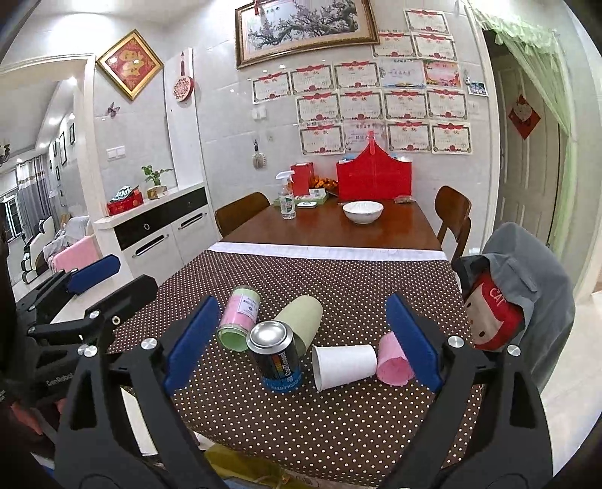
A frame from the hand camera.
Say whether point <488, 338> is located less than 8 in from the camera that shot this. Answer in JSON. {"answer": false}
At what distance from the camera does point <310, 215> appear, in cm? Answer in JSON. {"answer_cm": 106.5}
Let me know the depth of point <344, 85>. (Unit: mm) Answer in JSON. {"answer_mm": 1168}
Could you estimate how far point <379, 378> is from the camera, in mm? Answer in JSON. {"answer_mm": 279}
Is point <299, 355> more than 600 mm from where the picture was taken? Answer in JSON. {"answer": false}
